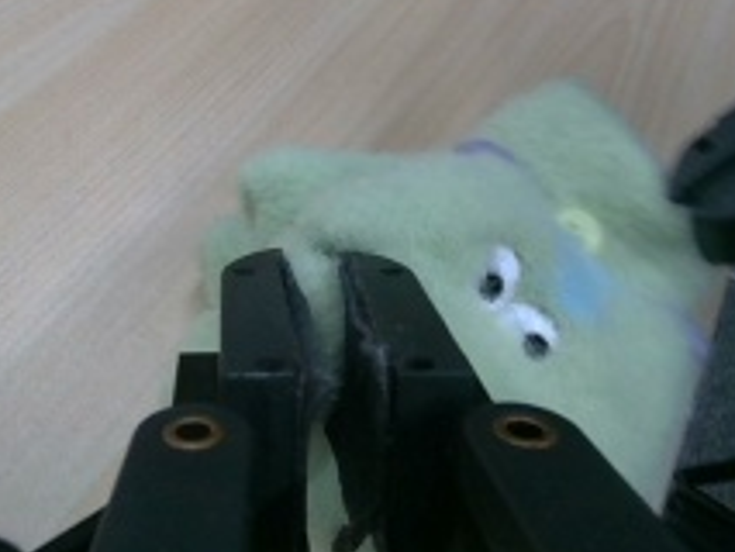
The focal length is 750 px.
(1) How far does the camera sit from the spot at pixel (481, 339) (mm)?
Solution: around 103 mm
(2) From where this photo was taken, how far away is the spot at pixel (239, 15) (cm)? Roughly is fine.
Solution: around 23 cm
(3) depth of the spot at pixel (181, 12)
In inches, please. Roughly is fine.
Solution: around 9 in
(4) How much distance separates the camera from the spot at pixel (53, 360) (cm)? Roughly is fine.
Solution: around 16 cm
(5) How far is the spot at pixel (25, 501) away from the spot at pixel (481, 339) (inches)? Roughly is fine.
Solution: around 4 in
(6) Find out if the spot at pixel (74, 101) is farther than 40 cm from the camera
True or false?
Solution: false
